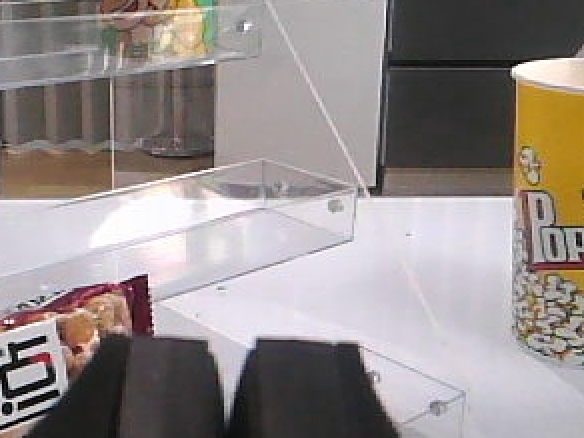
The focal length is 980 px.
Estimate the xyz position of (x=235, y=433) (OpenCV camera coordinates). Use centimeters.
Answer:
(-0.6, 2.2, 10.3)

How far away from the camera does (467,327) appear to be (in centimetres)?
68.2

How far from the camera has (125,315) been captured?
0.39 metres

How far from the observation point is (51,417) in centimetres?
9.4

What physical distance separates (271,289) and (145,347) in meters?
0.63

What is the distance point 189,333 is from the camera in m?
0.65

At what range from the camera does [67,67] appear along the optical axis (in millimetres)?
473

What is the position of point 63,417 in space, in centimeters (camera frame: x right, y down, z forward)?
(-2.2, 1.9, 9.4)

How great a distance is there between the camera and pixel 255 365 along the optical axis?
0.349 ft

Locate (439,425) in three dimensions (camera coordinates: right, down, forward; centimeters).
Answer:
(8.0, 11.3, 55.2)

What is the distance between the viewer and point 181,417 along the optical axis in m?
0.10

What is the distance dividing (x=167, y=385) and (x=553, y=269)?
54.0cm

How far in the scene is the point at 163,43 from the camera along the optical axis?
1.685ft

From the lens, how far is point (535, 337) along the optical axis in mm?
641

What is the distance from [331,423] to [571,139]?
51.6 cm
